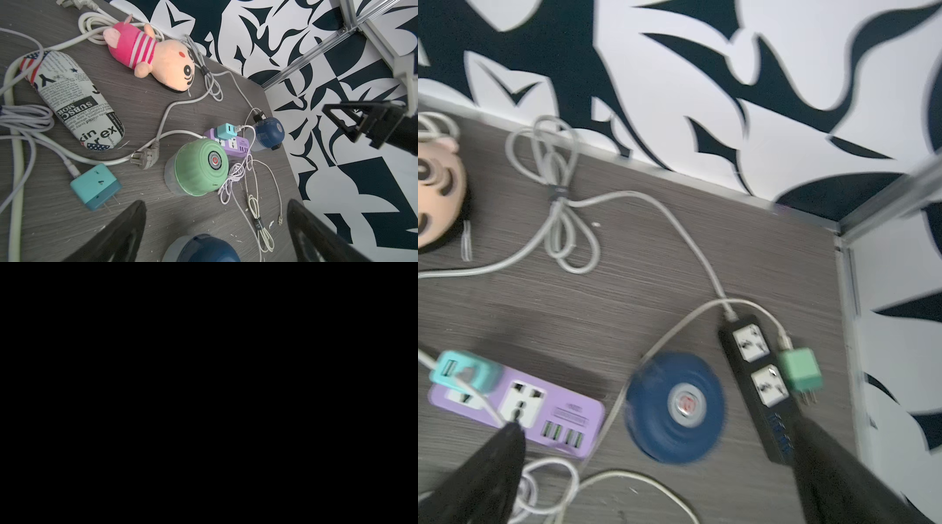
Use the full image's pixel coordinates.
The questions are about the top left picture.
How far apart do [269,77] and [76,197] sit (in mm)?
869

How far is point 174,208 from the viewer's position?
0.275 m

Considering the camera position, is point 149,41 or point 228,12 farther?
point 228,12

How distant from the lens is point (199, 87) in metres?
0.463

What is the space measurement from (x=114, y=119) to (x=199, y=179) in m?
0.158

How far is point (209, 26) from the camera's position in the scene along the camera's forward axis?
0.500 m

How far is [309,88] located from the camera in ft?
2.356

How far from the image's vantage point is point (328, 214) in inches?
24.12

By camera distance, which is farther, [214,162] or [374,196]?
[374,196]

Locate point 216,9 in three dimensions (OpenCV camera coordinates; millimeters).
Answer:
(11, -343, 460)

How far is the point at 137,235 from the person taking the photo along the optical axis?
8.9 centimetres

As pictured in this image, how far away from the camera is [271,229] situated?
432mm

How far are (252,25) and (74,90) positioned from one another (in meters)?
0.557

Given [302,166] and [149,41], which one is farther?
[302,166]

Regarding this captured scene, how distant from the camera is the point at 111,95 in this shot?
0.275 meters

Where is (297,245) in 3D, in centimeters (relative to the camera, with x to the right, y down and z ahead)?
(4.9, 6.4, 8.4)

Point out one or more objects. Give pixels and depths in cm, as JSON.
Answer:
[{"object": "loose teal adapter", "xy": [95, 187], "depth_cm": 19.1}, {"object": "mint green grinder", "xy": [199, 167], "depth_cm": 21.3}]

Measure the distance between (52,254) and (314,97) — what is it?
0.892 metres
